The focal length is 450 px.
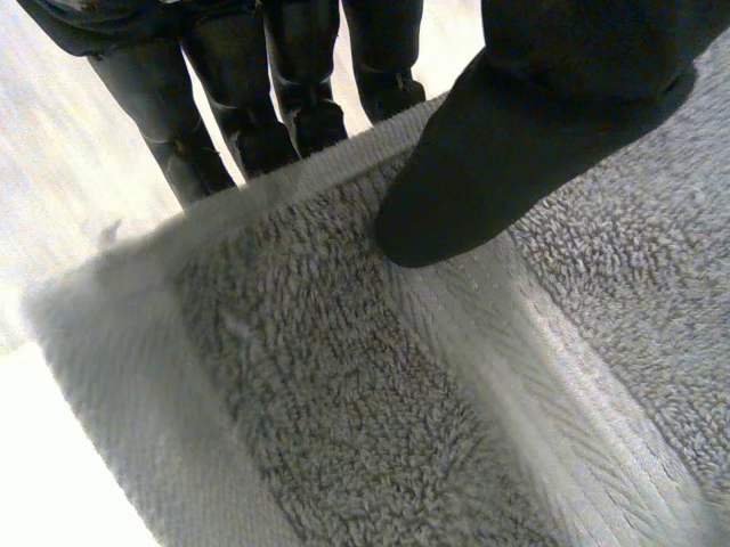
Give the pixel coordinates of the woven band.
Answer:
(537,376)

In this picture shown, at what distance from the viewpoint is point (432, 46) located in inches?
27.04

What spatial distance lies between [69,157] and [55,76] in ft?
0.293

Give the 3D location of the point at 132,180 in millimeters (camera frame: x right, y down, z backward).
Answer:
(-299, -124, -570)

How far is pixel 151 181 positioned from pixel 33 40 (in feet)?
0.606

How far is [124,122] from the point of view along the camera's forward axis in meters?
0.546

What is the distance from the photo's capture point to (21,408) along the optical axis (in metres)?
0.449

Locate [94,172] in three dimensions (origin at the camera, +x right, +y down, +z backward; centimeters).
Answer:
(-33.6, -13.0, -54.9)

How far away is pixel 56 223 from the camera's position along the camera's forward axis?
550 millimetres

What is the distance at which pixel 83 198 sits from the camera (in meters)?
0.553

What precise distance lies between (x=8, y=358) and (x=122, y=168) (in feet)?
0.944

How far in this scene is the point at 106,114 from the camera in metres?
0.537

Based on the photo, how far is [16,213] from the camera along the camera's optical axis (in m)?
0.530

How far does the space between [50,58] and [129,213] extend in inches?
7.40

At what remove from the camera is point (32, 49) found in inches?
19.26

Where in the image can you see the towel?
(343, 411)
